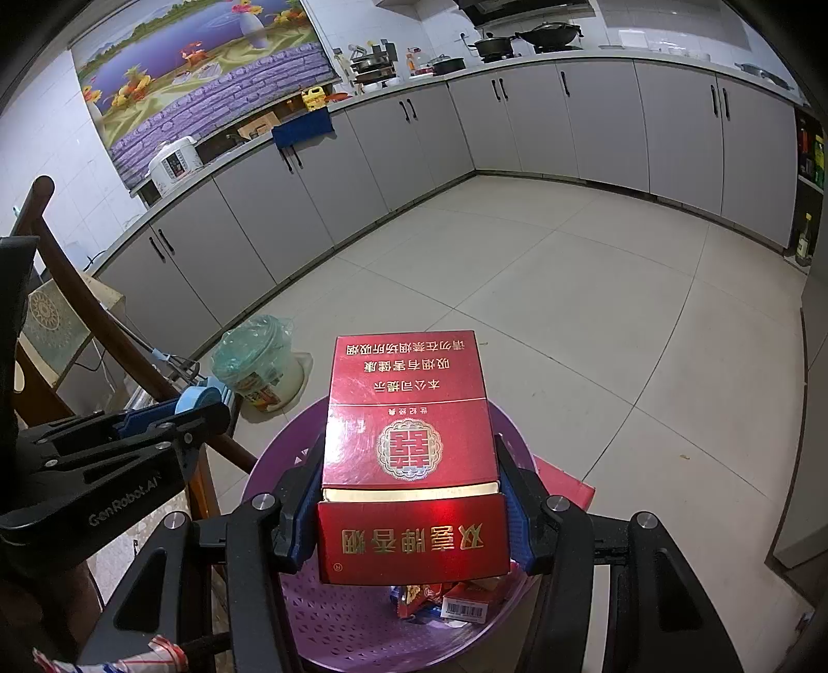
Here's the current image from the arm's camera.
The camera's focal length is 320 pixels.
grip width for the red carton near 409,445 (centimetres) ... 5
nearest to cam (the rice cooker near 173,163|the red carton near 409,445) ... red carton
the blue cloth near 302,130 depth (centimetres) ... 117
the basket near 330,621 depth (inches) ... 7
